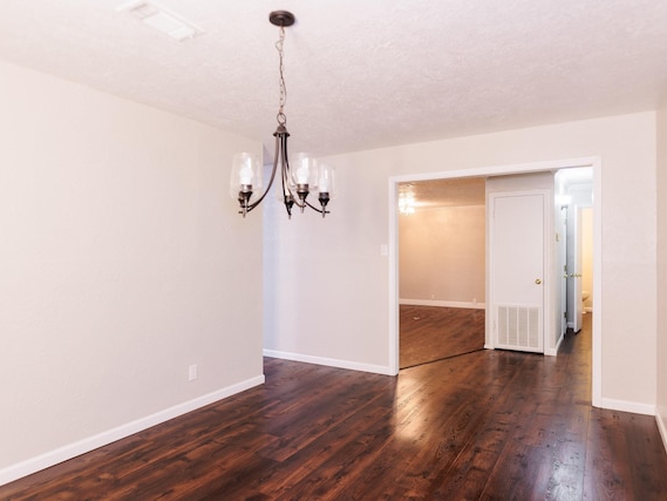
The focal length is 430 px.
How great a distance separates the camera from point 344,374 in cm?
460

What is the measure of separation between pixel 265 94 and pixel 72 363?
2179 mm

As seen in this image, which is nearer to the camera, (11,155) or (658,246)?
(11,155)

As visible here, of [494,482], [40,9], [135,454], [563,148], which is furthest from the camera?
[563,148]

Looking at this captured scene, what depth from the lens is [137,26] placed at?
2125 millimetres

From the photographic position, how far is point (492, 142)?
396 cm

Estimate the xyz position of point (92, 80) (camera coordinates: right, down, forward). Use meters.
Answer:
(-1.53, -1.08, 2.80)

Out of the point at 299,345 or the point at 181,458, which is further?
the point at 299,345

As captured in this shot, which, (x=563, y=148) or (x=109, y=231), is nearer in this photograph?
(x=109, y=231)

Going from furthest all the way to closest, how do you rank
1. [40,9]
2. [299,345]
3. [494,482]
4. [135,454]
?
[299,345], [135,454], [494,482], [40,9]

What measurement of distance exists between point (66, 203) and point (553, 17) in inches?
117

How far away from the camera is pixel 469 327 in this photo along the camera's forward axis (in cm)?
718

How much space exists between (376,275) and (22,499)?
3.31 meters

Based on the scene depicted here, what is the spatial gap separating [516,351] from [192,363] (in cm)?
401

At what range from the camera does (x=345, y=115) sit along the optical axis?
11.4 feet

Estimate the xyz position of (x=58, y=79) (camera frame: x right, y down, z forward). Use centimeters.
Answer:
(-172, -107, 275)

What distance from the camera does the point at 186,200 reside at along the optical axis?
11.8 feet

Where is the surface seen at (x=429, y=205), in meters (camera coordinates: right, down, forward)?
(2.18, -1.01, 9.74)

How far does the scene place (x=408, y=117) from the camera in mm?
3524

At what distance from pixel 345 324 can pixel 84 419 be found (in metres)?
2.66

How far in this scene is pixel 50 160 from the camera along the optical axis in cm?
274

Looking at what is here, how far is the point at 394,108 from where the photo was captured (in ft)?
10.8

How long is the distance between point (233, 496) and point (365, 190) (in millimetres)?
3233
